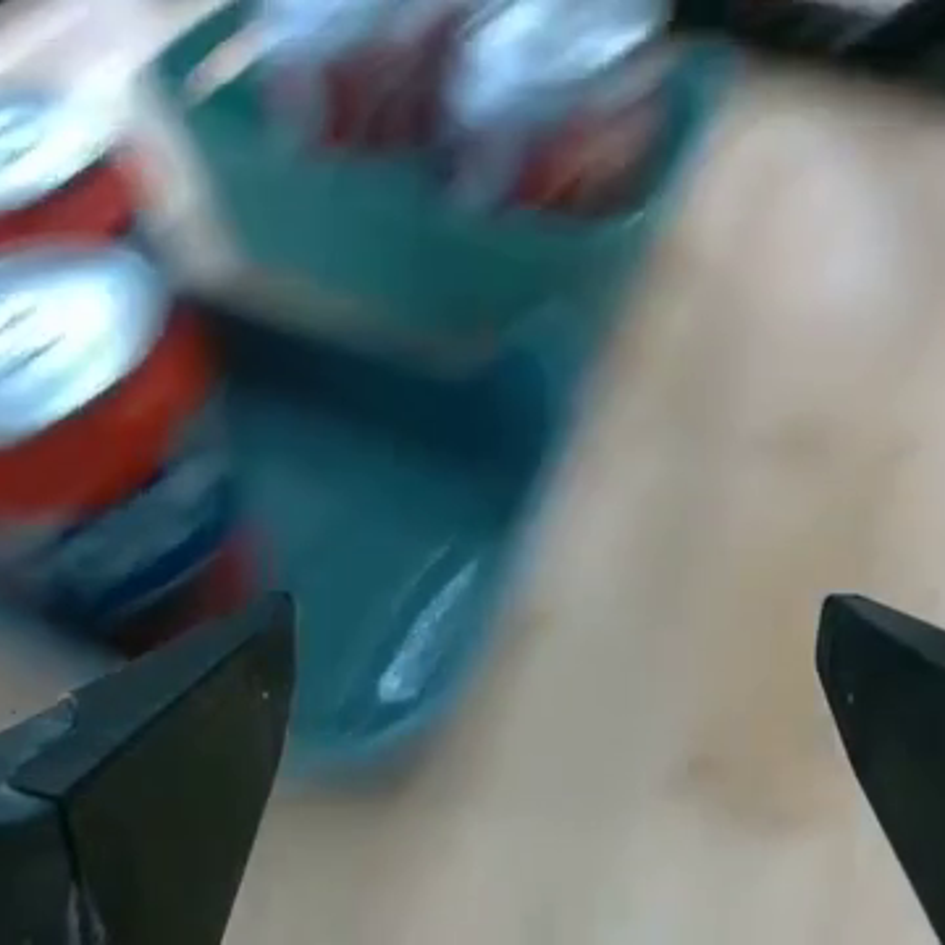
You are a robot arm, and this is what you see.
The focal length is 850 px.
Moving straight along its axis, the tool tip reaches the level of the orange can at (14, 171) after 115 mm.
Lining up the fingers on the orange can at (14, 171) means moving them 122 mm left and 56 mm up.
